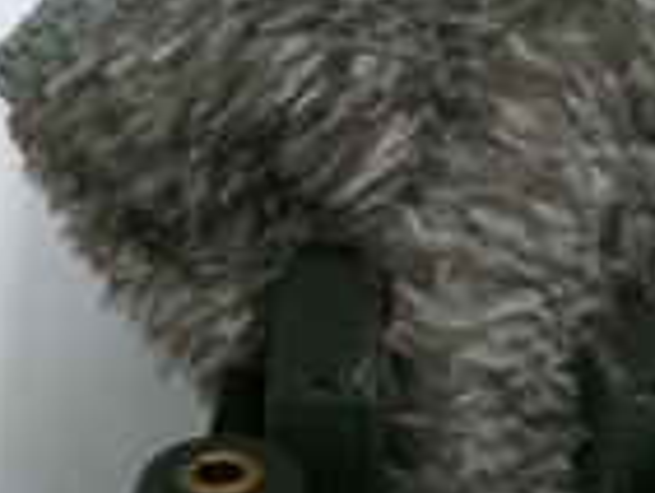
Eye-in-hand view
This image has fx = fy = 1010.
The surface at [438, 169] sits 3 inches from the camera.
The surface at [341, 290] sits 3 inches from the camera.
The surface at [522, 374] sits 3 inches from the camera.
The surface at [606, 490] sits 3 inches from the camera.
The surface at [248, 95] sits 4 inches from the camera.
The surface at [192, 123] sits 4 inches from the camera.
